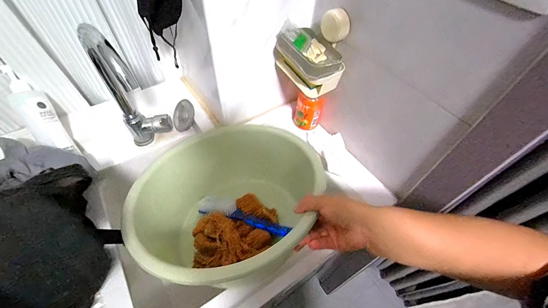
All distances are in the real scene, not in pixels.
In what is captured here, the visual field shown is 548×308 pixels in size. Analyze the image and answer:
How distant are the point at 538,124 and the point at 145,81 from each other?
0.871 meters

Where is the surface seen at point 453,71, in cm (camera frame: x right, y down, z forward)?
(28.8, -13.2, 40.3)

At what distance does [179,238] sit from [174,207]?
63 millimetres

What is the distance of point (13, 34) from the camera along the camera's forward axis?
472 millimetres

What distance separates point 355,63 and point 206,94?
404 millimetres

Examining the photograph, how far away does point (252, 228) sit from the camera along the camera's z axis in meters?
0.489

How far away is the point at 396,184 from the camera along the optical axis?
0.562 meters

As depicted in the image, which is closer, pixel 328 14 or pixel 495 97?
pixel 495 97

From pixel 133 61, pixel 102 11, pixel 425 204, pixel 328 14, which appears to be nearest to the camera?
pixel 328 14

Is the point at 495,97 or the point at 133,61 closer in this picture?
the point at 495,97

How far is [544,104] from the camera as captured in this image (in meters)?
0.350

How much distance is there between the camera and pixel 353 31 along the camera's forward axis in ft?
1.583

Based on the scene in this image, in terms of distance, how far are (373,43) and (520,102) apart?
238 mm

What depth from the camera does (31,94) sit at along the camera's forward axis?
53.2cm

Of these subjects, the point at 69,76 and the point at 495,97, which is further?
the point at 69,76

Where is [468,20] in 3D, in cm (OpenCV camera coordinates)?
(25.6, -17.7, 33.1)

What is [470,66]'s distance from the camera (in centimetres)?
37.6

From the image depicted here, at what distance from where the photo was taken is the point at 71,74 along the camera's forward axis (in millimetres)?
626

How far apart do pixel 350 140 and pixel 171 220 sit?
0.442 m

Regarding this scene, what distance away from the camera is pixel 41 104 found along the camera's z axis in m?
0.526

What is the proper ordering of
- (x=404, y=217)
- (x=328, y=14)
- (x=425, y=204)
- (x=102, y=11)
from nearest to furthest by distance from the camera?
(x=404, y=217)
(x=328, y=14)
(x=425, y=204)
(x=102, y=11)

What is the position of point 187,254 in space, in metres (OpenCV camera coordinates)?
(-0.175, 0.202, 0.507)

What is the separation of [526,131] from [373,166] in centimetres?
26.4
